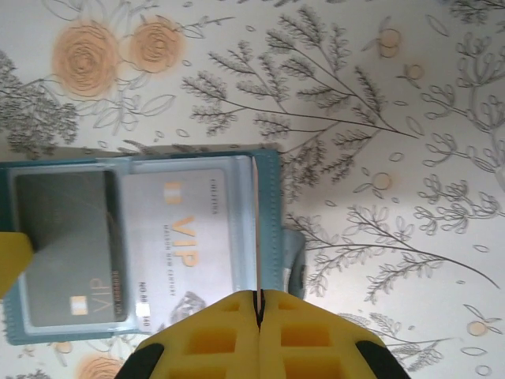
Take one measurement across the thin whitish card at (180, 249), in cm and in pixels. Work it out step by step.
True span ≈ 5.3 cm
Edges: (132, 254), (229, 246)
Span in the image = √((229 − 132)² + (254 − 246)²) = 97 px
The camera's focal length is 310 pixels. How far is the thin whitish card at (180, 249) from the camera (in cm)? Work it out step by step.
Distance = focal length × true span / span in the image = 310 × 5.3 / 97 = 16.9 cm
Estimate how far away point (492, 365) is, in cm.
15.7
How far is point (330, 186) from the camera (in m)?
0.160
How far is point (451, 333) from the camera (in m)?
0.158
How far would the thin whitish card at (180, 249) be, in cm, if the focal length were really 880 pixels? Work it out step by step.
Distance = focal length × true span / span in the image = 880 × 5.3 / 97 = 48.1 cm
